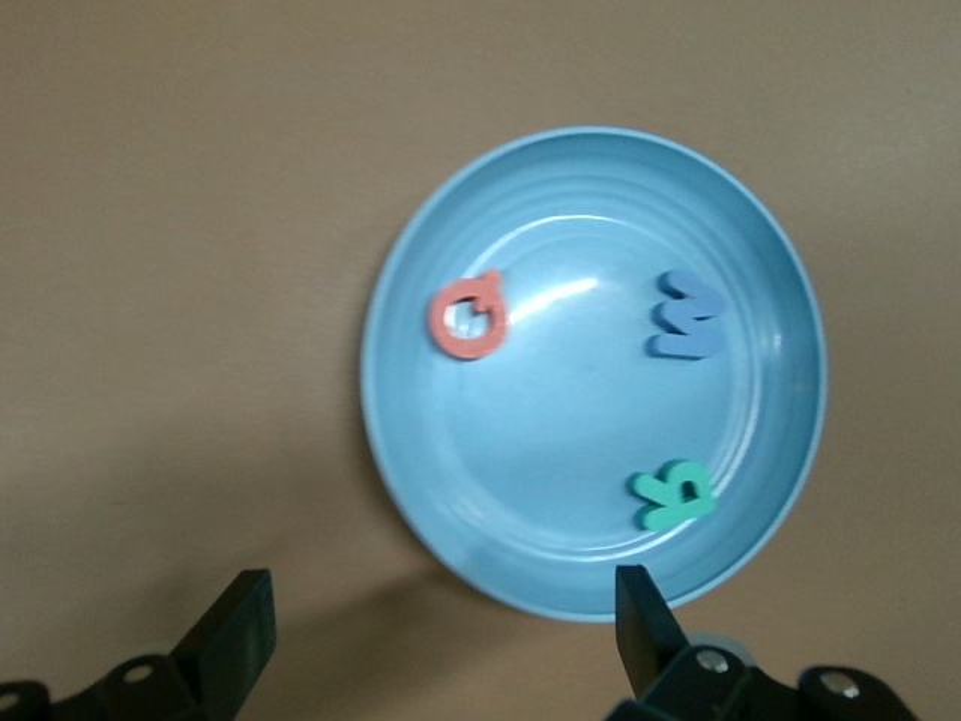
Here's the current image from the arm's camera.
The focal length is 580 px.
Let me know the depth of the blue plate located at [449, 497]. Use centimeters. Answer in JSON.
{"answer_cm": 22.9}
